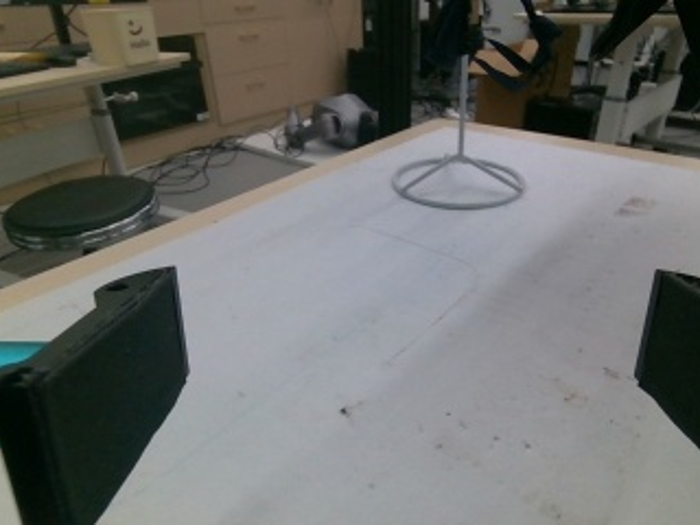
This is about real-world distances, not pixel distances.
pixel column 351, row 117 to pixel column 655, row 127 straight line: 154cm
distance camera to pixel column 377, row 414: 24cm
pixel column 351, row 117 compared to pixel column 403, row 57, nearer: pixel column 403, row 57
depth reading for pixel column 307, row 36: 296cm
